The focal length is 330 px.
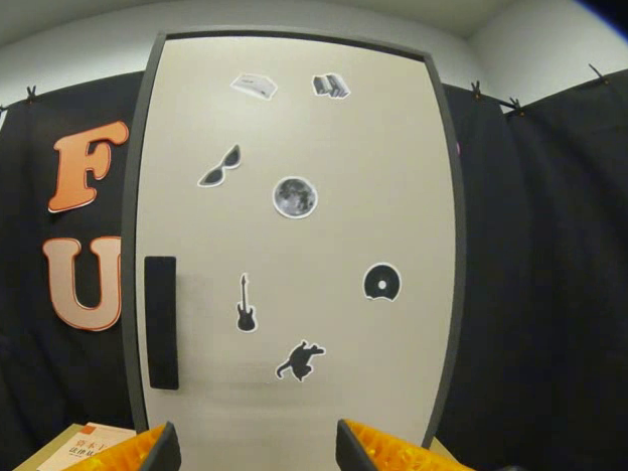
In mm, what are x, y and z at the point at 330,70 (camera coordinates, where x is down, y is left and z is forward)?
(-188, -24, 290)

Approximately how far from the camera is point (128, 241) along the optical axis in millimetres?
243

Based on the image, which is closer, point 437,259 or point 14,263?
point 437,259

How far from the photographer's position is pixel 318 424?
0.251 metres

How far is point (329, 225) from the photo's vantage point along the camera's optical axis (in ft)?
0.891

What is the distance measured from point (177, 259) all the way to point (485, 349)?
941 mm

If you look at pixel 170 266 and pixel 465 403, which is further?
pixel 465 403

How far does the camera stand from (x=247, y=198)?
26.4 cm

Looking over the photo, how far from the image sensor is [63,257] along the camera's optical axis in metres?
0.693

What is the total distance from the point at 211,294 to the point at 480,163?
960mm

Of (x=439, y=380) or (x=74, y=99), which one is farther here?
(x=74, y=99)

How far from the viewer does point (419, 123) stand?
298mm

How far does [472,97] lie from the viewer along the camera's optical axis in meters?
0.949

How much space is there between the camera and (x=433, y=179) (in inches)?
11.51

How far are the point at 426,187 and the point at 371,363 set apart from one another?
7.32 inches

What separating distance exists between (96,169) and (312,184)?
2.443 feet

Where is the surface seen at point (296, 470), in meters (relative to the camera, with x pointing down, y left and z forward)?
(0.256, 0.006, 0.241)

